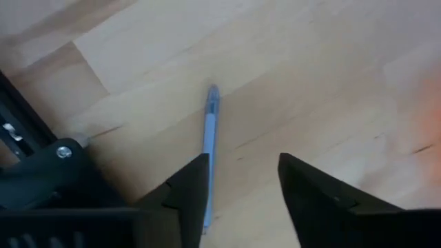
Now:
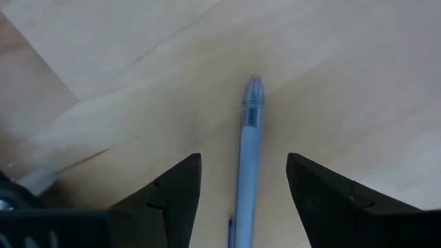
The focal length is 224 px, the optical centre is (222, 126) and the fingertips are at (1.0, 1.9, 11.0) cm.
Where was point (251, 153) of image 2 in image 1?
[211, 130]
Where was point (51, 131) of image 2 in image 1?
[88, 112]
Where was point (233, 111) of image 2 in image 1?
[201, 105]
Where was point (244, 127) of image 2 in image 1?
[207, 114]
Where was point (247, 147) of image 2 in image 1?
[208, 127]
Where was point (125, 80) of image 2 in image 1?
[138, 83]
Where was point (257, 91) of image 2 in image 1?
[215, 93]
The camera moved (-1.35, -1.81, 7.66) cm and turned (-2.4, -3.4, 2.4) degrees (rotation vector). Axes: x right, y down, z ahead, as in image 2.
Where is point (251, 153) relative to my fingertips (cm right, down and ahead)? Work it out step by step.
In image 1: (211, 130)
Lens distortion: small
Corrected for the turn = (211, 130) rotated by (2.4, 3.4, -2.4) degrees = (224, 121)
Disparity in y = 121 - 153 = -32 px
Pixels from centre = 121 - 126 = -5 px
Depth = (focal length * move down - pixels from centre * move ahead) / disparity = (224 * (-1.81) - (-5) * 7.66) / (-32) = (-405.44 - (-38.3)) / (-32) = -367.14 / (-32) = 11.5 cm
Right of the camera = (x - centre x) * depth / focal length = (251 - 222) * 11.5 / 224 = 1.5 cm
Down from the camera = (y - centre y) * depth / focal length = (153 - 126) * 11.5 / 224 = 1.4 cm
From the fingertips = (right, down, depth) - fingertips = (1.5, 1.4, 11.5) - (1.0, 1.9, 11.0) = (0.5, -0.5, 0.5) cm
Between the fingers? maybe
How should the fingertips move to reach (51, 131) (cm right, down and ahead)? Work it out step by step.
In image 1: (88, 112)
Lens distortion: small
Corrected for the turn = (88, 112) rotated by (2.4, 3.4, -2.4) degrees = (104, 108)
Disparity in x = 104 - 51 = 53 px
Pixels from centre = 104 - 222 = -118 px
Depth = (focal length * move right - pixels from centre * move ahead) / disparity = (224 * (-1.35) - (-118) * 7.66) / 53 = (-302.4 - (-903.88)) / 53 = 601.48 / 53 = 11.3 cm
Right of the camera = (x - centre x) * depth / focal length = (51 - 222) * 11.3 / 224 = -8.6 cm
Down from the camera = (y - centre y) * depth / focal length = (131 - 126) * 11.3 / 224 = 0.3 cm
From the fingertips = (right, down, depth) - fingertips = (-8.6, 0.3, 11.3) - (1.0, 1.9, 11.0) = (-9.6, -1.6, 0.3) cm
Between the fingers? no
